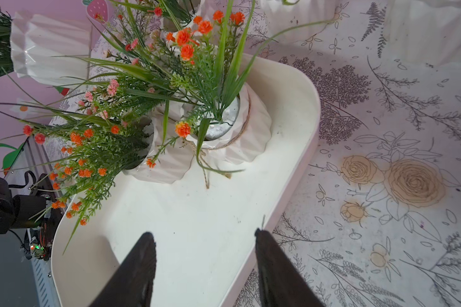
### If the camera panned right, would the potted gypsophila located at (449,12)'s distance from the centre of the view grow?
no

### Could a small rightward step, from the camera's view, help line the gripper up with the potted gypsophila located at (449,12)?
yes

